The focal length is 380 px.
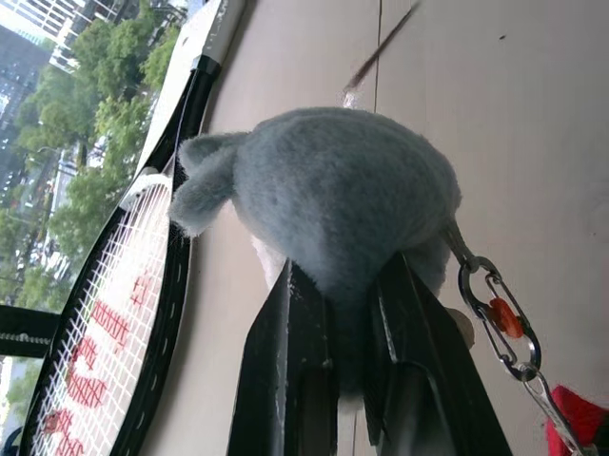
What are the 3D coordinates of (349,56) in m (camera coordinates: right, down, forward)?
(0.031, -0.117, 0.251)

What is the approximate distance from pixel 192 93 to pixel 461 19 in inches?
9.79

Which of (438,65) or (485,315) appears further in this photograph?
(438,65)

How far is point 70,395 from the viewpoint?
33.3 cm

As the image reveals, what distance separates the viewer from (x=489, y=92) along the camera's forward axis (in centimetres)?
17.0

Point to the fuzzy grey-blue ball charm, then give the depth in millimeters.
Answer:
[343, 185], 67 millimeters

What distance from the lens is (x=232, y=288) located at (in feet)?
0.82

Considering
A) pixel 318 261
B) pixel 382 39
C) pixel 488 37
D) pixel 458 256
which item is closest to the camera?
pixel 318 261

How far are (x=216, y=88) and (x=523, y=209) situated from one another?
33.9 centimetres

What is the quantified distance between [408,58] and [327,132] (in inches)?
6.67

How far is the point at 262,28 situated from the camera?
1.210 feet

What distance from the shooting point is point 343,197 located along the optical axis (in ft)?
0.22

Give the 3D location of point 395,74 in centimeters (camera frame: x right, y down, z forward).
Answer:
(5.3, -9.0, 21.5)

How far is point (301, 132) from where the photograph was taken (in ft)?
0.24

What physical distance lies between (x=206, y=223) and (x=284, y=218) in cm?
3.1

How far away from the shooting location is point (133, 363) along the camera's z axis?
27.9 centimetres

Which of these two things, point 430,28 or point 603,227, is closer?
point 603,227

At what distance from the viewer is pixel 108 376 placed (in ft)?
0.98

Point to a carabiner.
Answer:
[500, 318]
